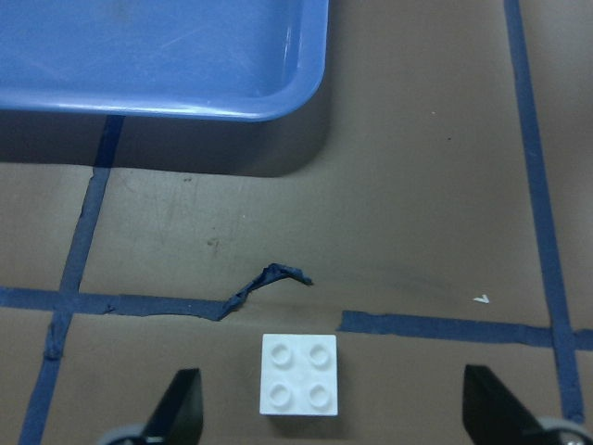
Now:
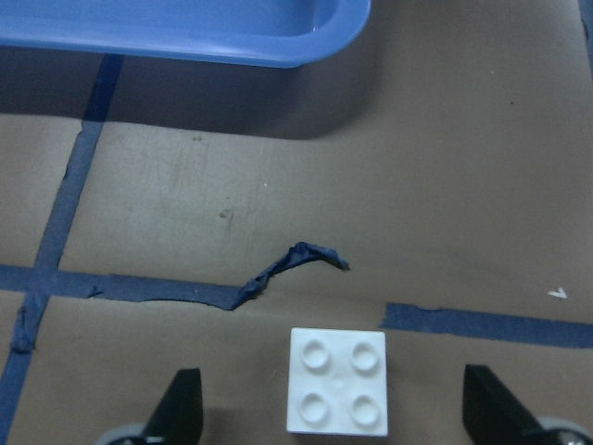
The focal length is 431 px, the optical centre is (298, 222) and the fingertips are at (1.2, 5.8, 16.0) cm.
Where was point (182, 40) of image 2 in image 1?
[172, 105]
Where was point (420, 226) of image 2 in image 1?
[370, 247]
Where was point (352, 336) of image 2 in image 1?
[310, 339]
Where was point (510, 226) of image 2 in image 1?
[444, 245]
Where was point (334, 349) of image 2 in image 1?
[295, 350]
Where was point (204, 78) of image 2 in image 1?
[191, 129]
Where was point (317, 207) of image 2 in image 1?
[286, 234]
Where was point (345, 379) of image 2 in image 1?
[304, 372]
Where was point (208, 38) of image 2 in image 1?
[192, 101]
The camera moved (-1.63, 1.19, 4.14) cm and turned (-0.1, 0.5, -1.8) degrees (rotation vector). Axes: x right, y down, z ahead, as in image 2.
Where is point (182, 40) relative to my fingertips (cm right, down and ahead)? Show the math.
Match in image 1: (172, 105)
Lens distortion: small
Corrected for the turn = (172, 105) rotated by (0.1, -0.5, 1.8) degrees = (172, 100)
Parallax in y = 100 - 40 = 60 px
Pixels from centre = 100 - 222 = -122 px
Depth = (focal length * move down - pixels from centre * move ahead) / parallax = (431 * 1.19 - (-122) * 4.14) / 60 = (512.89 - (-505.08)) / 60 = 1017.97 / 60 = 17.0 cm
Right of the camera = (x - centre x) * depth / focal length = (182 - 298) * 17.0 / 431 = -4.6 cm
Down from the camera = (y - centre y) * depth / focal length = (40 - 222) * 17.0 / 431 = -7.2 cm
Offset = (right, down, depth) - fingertips = (-4.6, -7.2, 17.0) - (1.2, 5.8, 16.0) = (-5.8, -13.0, 1.0) cm
If I closed now, would that point be between the fingertips? no
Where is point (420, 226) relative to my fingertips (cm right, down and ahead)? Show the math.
Match in image 1: (370, 247)
Lens distortion: small
Corrected for the turn = (370, 247) rotated by (0.1, -0.5, 1.8) degrees = (365, 248)
Parallax in x = 365 - 420 = -55 px
Pixels from centre = 365 - 298 = 67 px
Depth = (focal length * move right - pixels from centre * move ahead) / parallax = (431 * (-1.63) - 67 * 4.14) / (-55) = (-702.53 - 277.38) / (-55) = -979.91 / (-55) = 17.8 cm
Right of the camera = (x - centre x) * depth / focal length = (420 - 298) * 17.8 / 431 = 5.0 cm
Down from the camera = (y - centre y) * depth / focal length = (226 - 222) * 17.8 / 431 = 0.2 cm
Offset = (right, down, depth) - fingertips = (5.0, 0.2, 17.8) - (1.2, 5.8, 16.0) = (3.8, -5.6, 1.8) cm
If I closed now, would that point be between the fingertips? no
